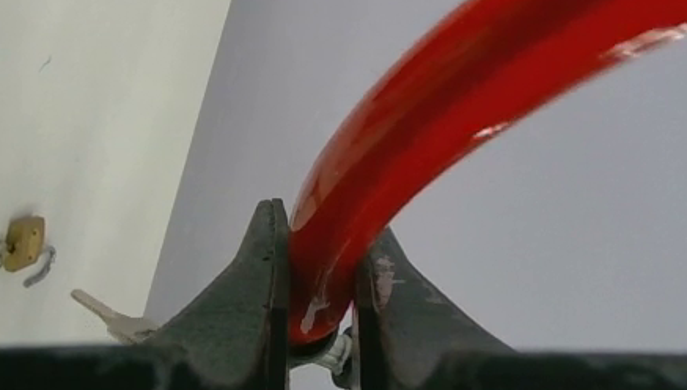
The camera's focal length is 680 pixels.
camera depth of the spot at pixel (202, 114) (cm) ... 94.9
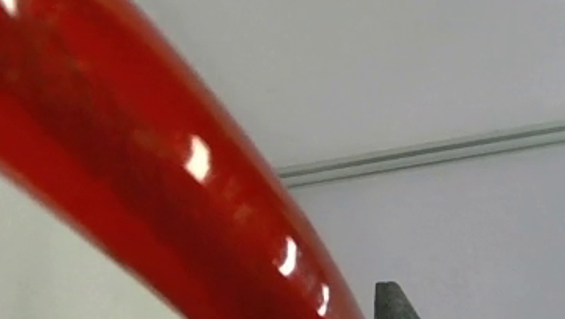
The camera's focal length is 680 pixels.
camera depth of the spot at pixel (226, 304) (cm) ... 6.7
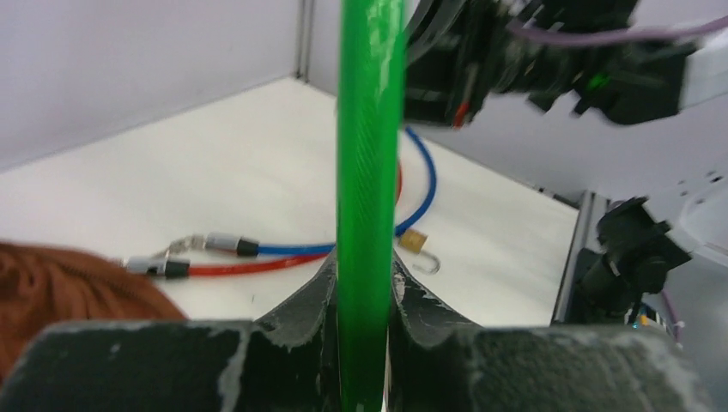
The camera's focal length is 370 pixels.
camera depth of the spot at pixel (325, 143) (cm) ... 69.2
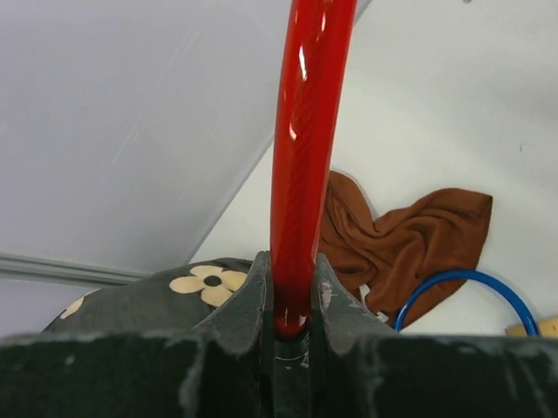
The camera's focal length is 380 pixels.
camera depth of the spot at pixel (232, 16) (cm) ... 61.6
